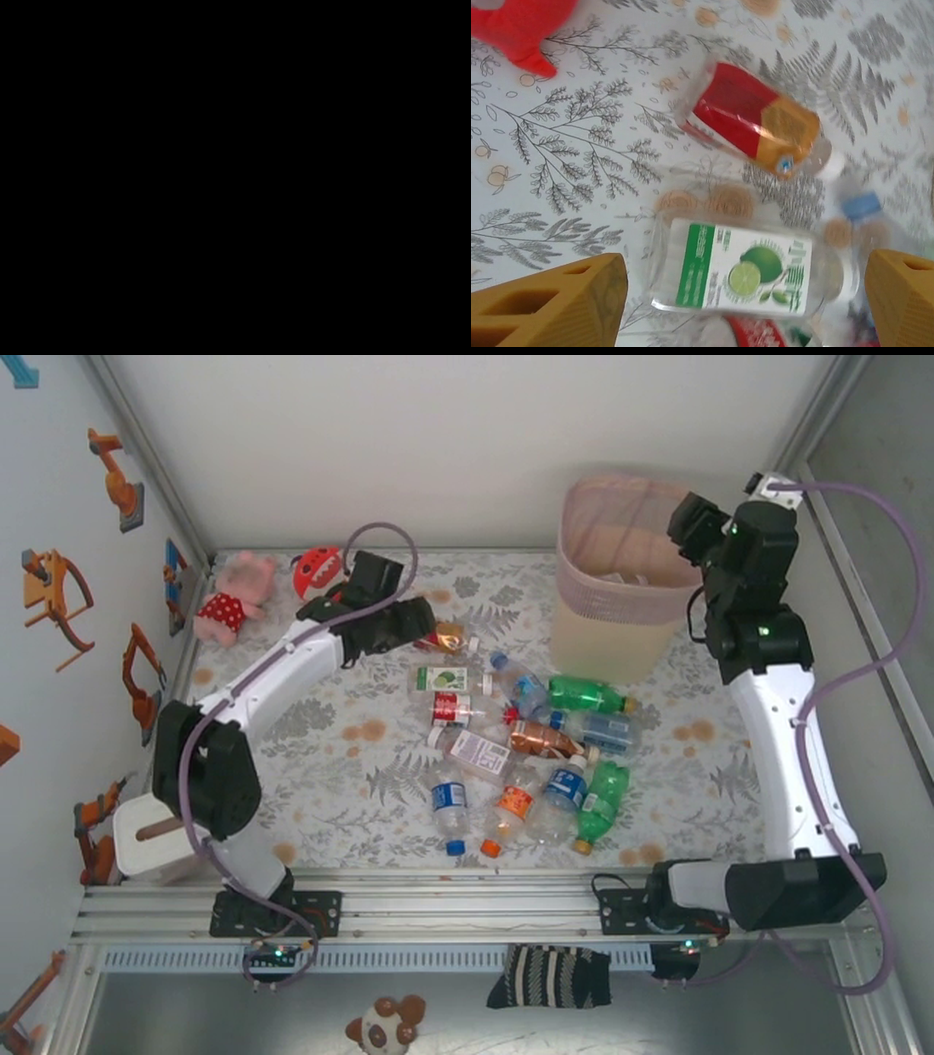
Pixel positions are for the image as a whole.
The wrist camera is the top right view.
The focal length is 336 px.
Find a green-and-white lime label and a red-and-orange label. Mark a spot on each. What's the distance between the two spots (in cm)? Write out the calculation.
Green-and-white lime label: at (747, 269), depth ~ 22.6 cm
Red-and-orange label: at (751, 120), depth ~ 22.3 cm
Gap across the image ~ 10.1 cm
Depth gap = 22.6 - 22.3 = 0.3 cm
Total distance = sqrt(gap across the image**2 + depth gap**2) = sqrt(10.1**2 + 0.3**2) = 10.1 cm
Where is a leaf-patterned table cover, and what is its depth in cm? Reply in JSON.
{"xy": [582, 144], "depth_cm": 23.8}
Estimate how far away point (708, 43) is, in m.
0.284
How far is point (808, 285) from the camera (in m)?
0.240
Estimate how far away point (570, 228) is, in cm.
22.8
